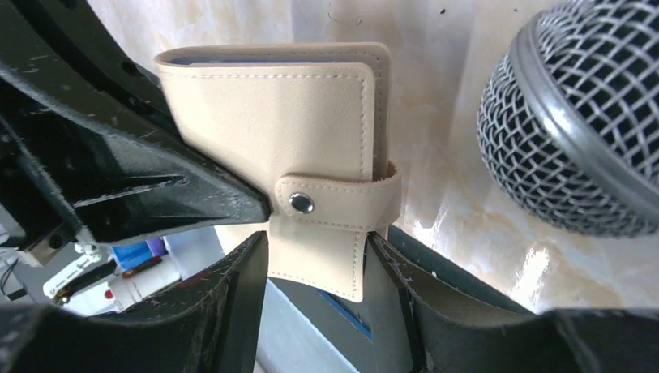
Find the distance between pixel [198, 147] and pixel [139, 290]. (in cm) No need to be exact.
91 centimeters
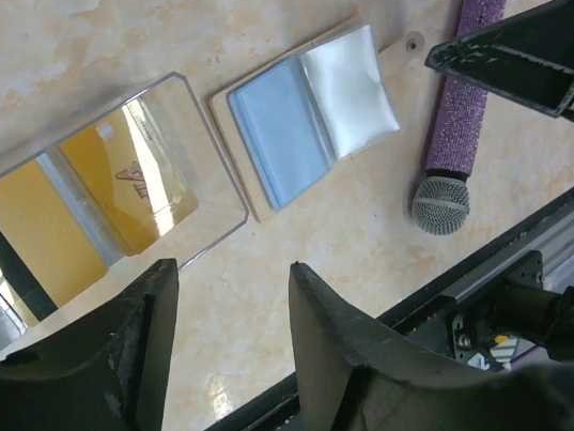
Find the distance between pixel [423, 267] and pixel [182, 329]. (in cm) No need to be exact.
28 centimeters
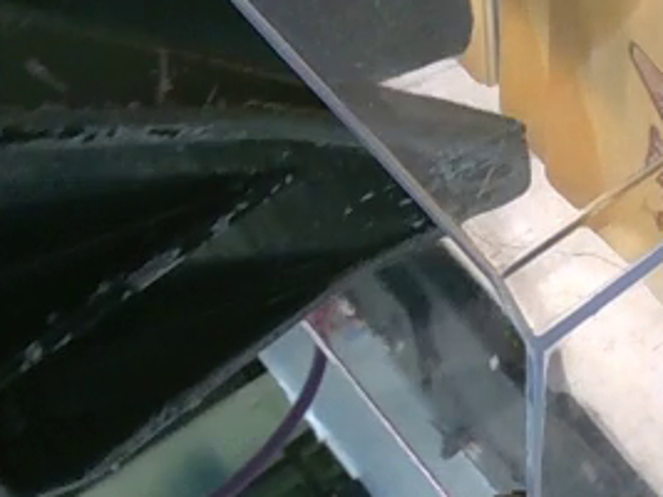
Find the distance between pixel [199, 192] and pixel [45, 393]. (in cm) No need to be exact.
4 centimeters
